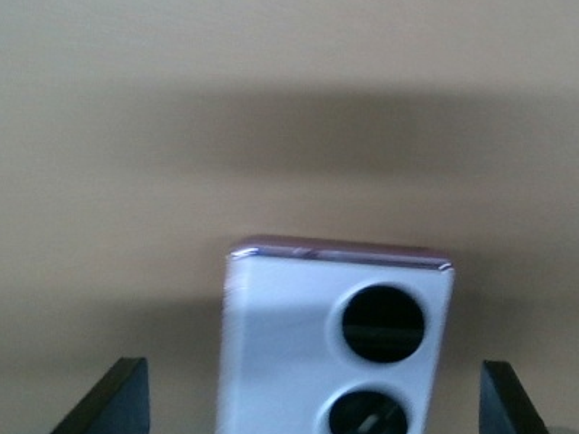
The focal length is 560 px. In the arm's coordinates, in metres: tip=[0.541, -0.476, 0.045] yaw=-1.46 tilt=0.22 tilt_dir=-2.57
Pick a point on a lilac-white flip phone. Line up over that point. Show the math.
Lilac-white flip phone: pixel (333, 357)
Spot straight below the gripper: (312, 319)
Gap right in the image ≈ 0.006 m
Gap up in the image ≈ -0.015 m
Image right, in the arm's axes = (cos(yaw), sin(yaw)) = (cos(-1.46), sin(-1.46)) = (0.111, -0.994)
Image up, in the arm's axes = (-sin(yaw), cos(yaw)) = (0.994, 0.111)
Move = gap right × image right + gap up × image up = 0.006 × (0.111, -0.994) + (-0.015) × (0.994, 0.111) = (-0.014, -0.008) m
Target = tip + move = (0.541, -0.476) + (-0.014, -0.008) = (0.527, -0.484) m
Distance to move = √((-0.014)² + (-0.008)²) = 0.016 m
Already lined up (within 0.02 m)? 0.016 < 0.02, so yes
